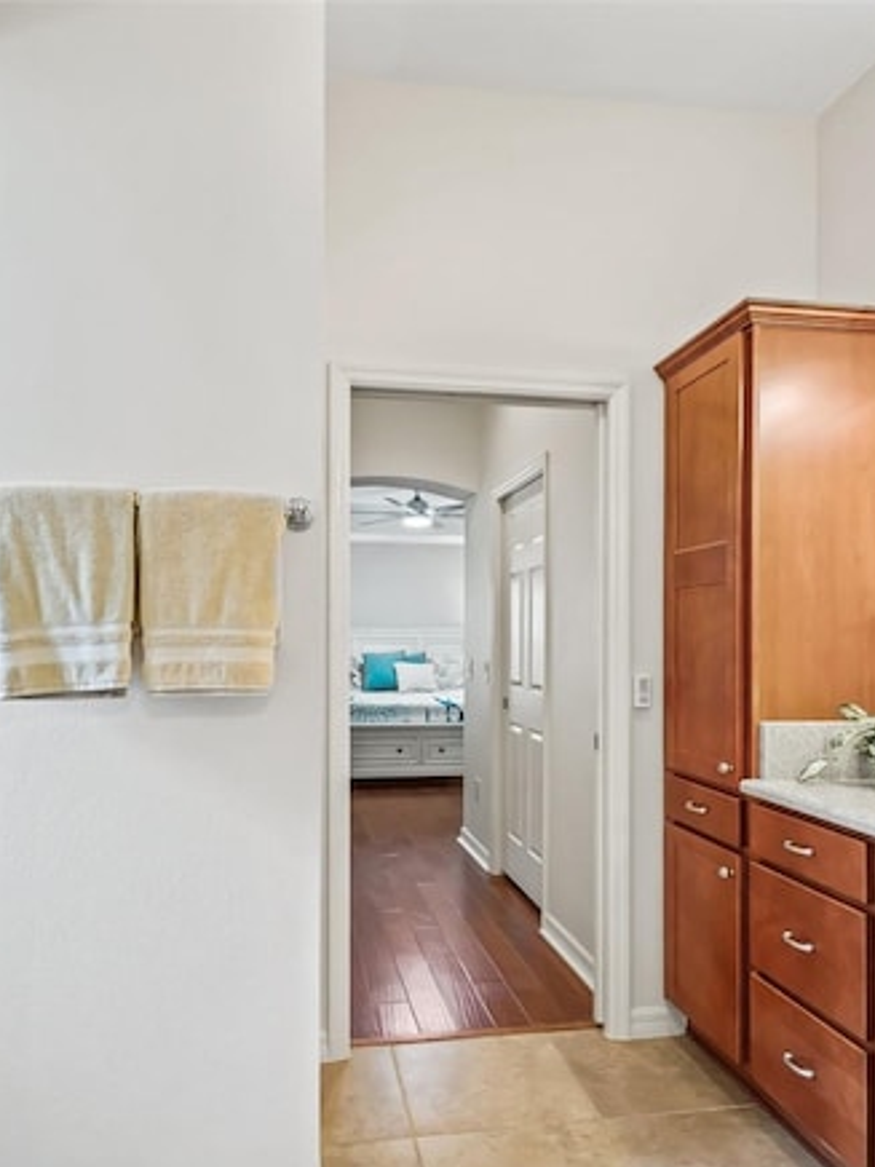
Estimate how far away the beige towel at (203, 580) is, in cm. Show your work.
Endpoints: (211, 490), (211, 694)
Real size: about 38.4 cm
Size in the image = 694 - 490 = 204 px
Focal length: about 840 px
Depth = focal length * real size / size in the image = 840 * 38.4 / 204 = 158.1 cm
